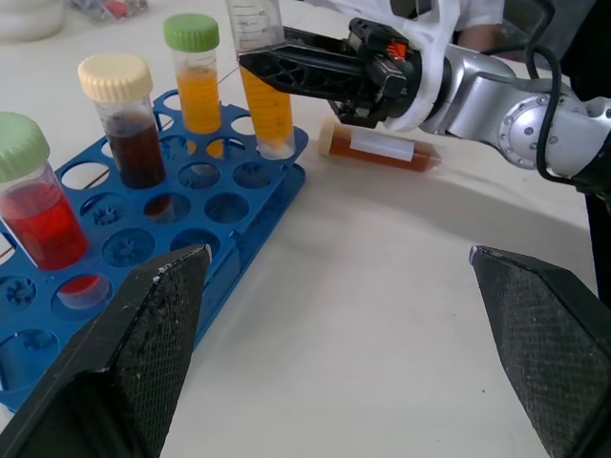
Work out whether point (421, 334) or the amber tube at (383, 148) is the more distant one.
The amber tube at (383, 148)
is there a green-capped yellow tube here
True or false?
True
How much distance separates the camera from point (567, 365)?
2.5 in
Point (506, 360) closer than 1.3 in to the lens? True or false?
False
